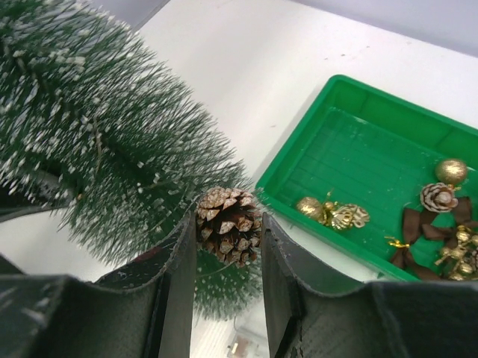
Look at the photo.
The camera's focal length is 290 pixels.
Question: In a left-right mirrored copy of the photo, which side of the brown pine cone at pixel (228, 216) is the brown faceted ball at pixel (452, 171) on, left or right?
Answer: left

Question: When the wrist drifts left in the image from above the brown faceted ball, is it going away from or toward the brown pine cone?
Answer: toward

Question: As a diptych made by cutting this image in two, which panel omits the tray at pixel (366, 145), right or left?
Answer: left

Question: If you set aside whichever of the brown pine cone and the brown faceted ball is farther from the camera, is the brown pine cone what remains?
Answer: yes

